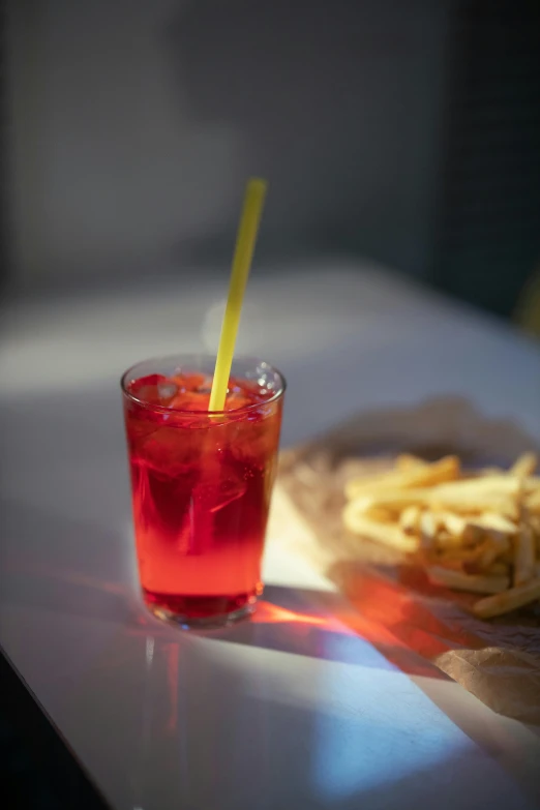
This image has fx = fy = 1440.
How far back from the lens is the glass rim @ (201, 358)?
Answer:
804 mm
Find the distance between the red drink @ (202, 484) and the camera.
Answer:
728 mm
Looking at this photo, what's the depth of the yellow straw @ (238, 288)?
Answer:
692 mm
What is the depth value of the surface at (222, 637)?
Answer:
742 mm
